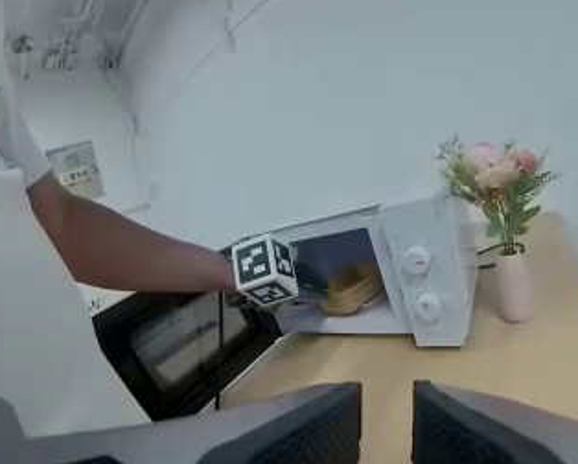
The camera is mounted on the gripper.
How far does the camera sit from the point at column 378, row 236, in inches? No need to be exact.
That's 16 in.
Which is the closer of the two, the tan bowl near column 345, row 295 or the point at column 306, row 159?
The tan bowl near column 345, row 295 is nearer.
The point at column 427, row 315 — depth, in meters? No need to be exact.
Estimated at 0.35 m.
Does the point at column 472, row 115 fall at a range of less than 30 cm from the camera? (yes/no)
No
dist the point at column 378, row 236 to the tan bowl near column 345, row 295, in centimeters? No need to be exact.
Around 16 cm, point to point.
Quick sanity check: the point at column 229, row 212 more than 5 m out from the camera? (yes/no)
No
